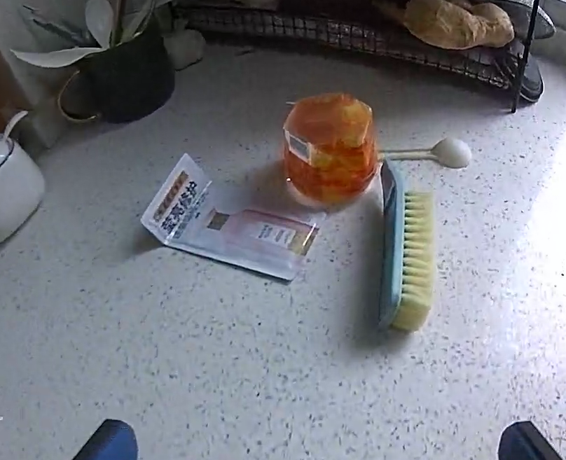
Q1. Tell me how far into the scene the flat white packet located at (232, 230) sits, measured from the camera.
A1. 11.8 in

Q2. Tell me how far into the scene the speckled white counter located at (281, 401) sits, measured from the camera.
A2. 8.8 in

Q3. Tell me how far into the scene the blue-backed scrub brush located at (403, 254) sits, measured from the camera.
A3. 9.2 in

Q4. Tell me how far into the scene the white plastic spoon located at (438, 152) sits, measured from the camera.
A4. 12.5 in

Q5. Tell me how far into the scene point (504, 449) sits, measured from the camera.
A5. 3.6 in

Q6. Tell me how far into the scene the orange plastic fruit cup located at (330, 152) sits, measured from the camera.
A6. 10.5 in

